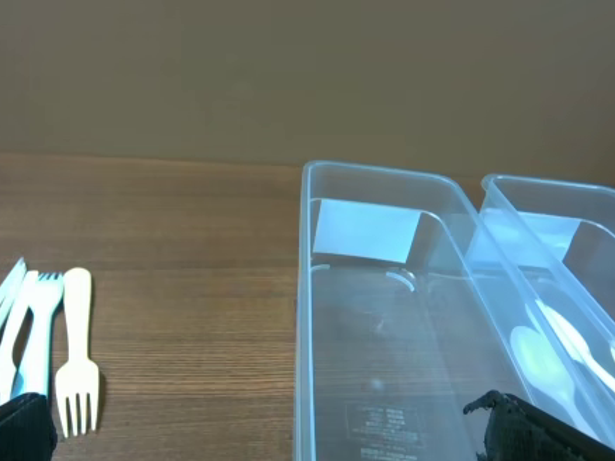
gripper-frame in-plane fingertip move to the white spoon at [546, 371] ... right 18cm; down 12cm
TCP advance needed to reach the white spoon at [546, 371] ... 16cm
